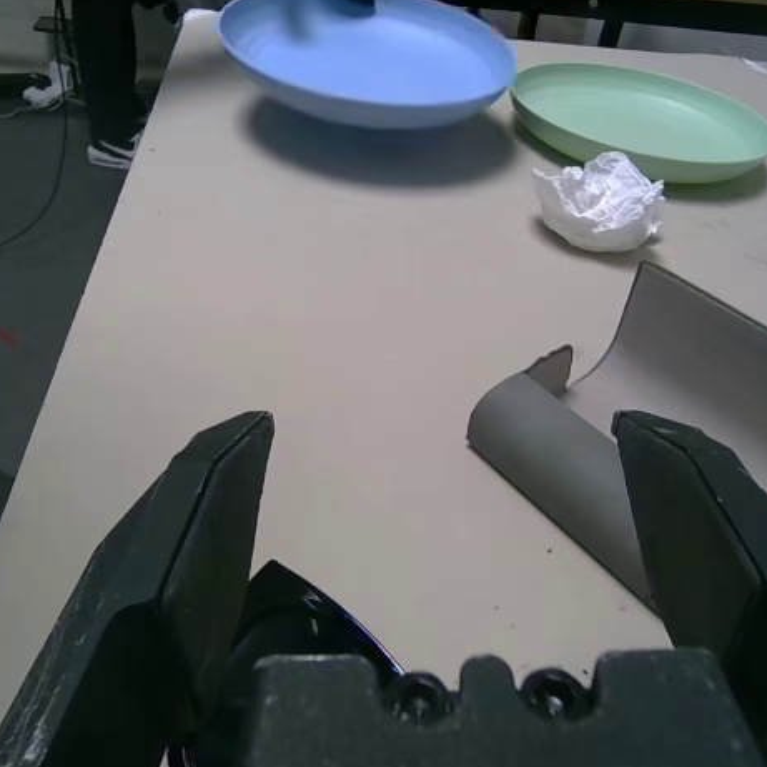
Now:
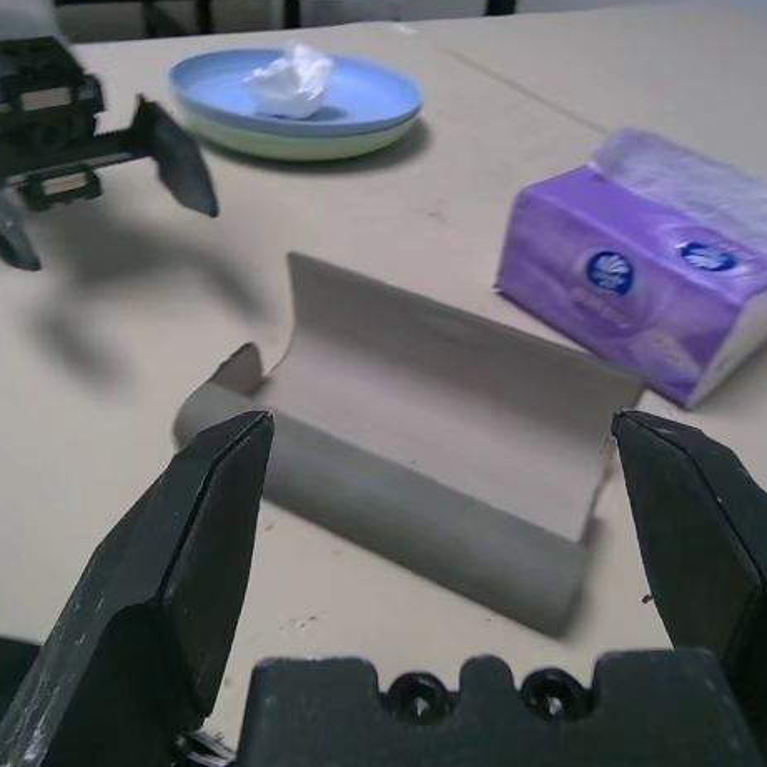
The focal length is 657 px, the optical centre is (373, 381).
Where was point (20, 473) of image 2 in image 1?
[313, 405]
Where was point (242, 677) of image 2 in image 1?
hidden
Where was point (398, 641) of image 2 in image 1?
hidden
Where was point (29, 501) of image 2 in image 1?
[316, 435]
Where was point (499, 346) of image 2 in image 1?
out of view
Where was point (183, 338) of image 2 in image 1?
[487, 321]
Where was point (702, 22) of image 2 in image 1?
out of view
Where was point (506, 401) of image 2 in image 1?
out of view
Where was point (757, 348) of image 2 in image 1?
out of view
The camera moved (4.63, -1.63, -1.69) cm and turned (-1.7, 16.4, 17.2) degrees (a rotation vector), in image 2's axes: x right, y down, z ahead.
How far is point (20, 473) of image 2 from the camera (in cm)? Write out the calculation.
In image 1: (313, 405)
Lens distortion: small
Corrected for the turn = (313, 405) rotated by (1.7, -16.4, -17.2) degrees = (124, 434)
Parallax in x = 124 - 20 = 104 px
Pixels from centre = 124 - 373 = -249 px
Depth = (focal length * move right - pixels from centre * move ahead) / parallax = (657 * 4.63 - (-249) * (-1.69)) / 104 = (3041.91 - 420.81) / 104 = 2621.1 / 104 = 25.2 cm
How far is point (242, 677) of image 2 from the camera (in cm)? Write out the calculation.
In image 1: hidden, so can't triangulate
Depth: about 19.5 cm
